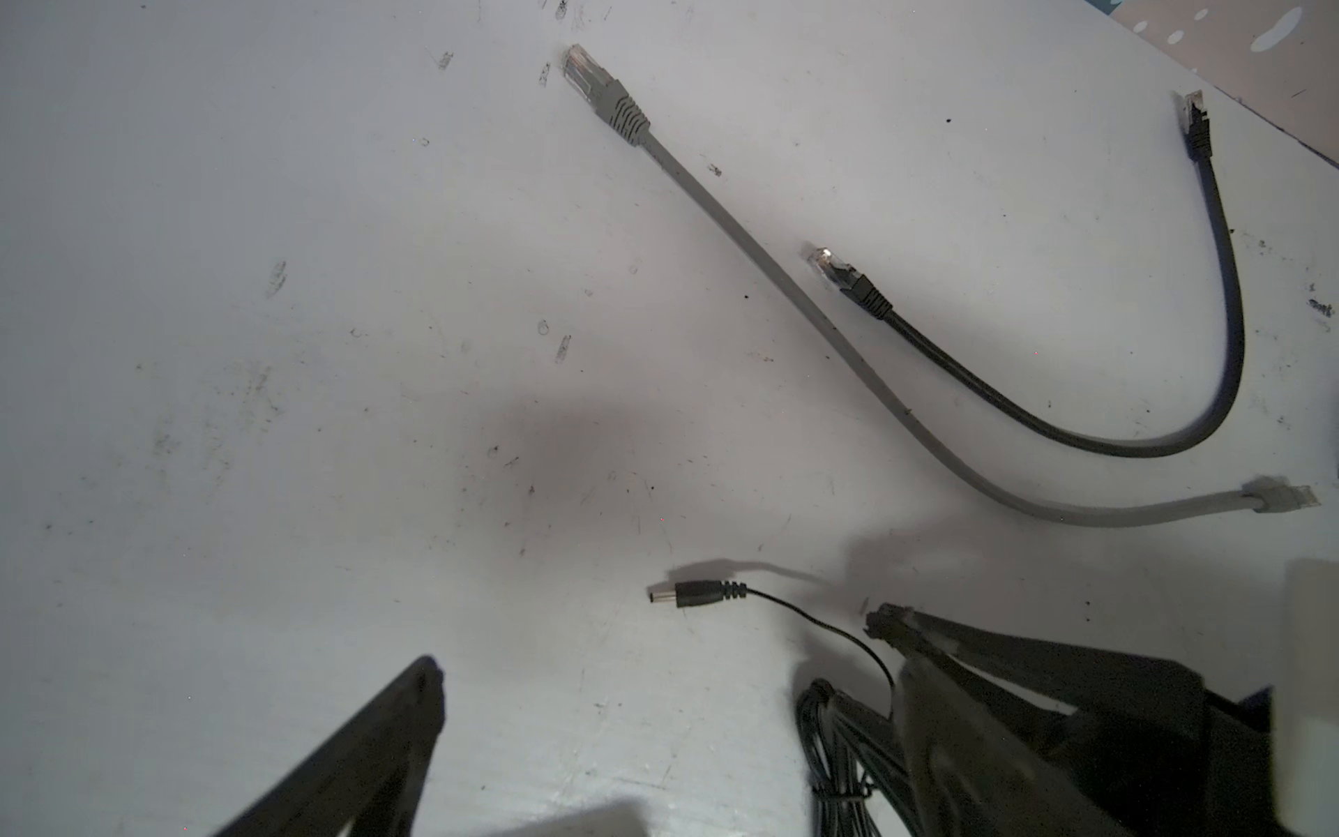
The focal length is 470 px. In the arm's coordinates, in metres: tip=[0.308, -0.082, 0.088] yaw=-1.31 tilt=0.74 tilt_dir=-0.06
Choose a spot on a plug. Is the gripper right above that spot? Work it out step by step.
Plug: at (692, 593)
Where the gripper would land: (600, 613)
Error right in the image ≈ 0.033 m
Error up in the image ≈ 0.006 m
Image right, in the arm's axes = (cos(yaw), sin(yaw)) = (cos(-1.31), sin(-1.31)) = (0.258, -0.966)
Image up, in the arm's axes = (-sin(yaw), cos(yaw)) = (0.966, 0.258)
Move = error right × image right + error up × image up = 0.033 × (0.258, -0.966) + 0.006 × (0.966, 0.258) = (0.014, -0.030) m
New position = tip + move = (0.308, -0.082) + (0.014, -0.030) = (0.322, -0.112) m
Distance to move = √(0.014² + (-0.030)²) = 0.033 m
Lined up (within 0.02 m)? 0.033 ≥ 0.02, so no
